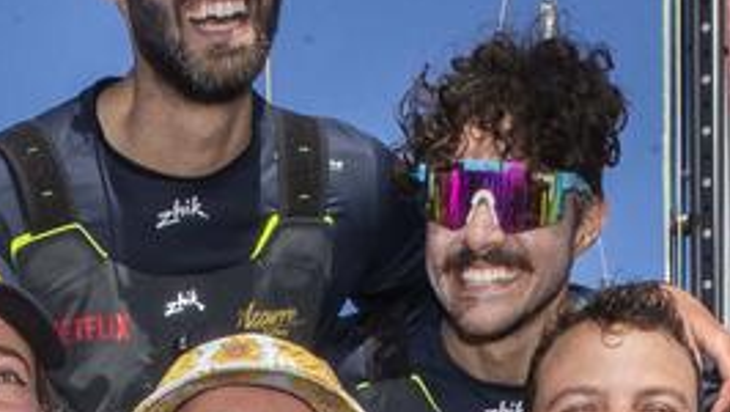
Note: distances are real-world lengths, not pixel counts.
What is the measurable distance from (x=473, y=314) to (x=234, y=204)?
0.72 metres

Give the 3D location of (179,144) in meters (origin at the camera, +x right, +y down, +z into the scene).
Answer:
(-0.51, -0.17, 5.24)

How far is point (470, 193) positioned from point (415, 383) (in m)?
0.55

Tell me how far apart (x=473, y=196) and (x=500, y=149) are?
0.24 meters

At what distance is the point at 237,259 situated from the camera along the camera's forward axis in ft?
17.0

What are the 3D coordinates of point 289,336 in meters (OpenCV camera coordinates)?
(-0.21, 0.36, 5.18)

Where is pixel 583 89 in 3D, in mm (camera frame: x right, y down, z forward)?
(652, -348, 5797)

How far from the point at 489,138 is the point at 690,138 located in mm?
3840

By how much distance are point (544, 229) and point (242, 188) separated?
859mm

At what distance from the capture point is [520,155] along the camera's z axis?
5.51 metres

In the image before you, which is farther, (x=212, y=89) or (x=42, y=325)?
(x=212, y=89)

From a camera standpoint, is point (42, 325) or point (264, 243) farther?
point (264, 243)

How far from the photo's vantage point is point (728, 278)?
881 centimetres

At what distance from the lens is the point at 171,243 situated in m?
5.13

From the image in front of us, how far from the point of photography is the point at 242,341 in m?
4.16

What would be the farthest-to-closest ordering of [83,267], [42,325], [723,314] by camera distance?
[723,314] → [83,267] → [42,325]

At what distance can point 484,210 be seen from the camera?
5341 mm

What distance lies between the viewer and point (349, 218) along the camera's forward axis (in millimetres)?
5417

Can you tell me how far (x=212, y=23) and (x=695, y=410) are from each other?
5.56 feet

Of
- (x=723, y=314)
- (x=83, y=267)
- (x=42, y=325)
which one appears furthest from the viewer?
(x=723, y=314)

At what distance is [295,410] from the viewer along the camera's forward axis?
4111mm

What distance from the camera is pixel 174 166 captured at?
17.1ft
